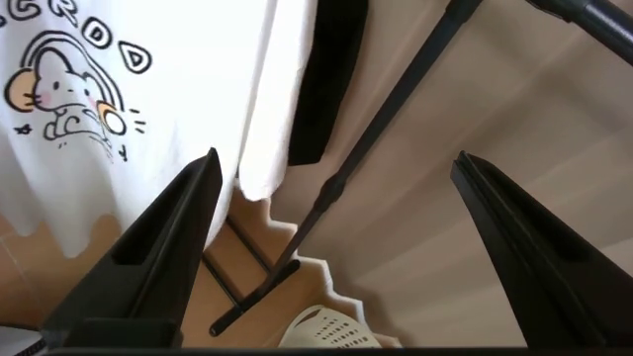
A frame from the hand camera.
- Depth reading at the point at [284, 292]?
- 1.177 m
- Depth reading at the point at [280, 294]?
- 1.170 m
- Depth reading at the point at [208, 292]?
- 1.097 m
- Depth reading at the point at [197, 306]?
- 1.066 m
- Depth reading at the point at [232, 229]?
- 1.229 m
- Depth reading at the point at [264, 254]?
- 1.222 m
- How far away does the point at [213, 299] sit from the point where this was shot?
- 1.092 m
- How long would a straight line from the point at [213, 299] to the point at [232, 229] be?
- 0.261 m
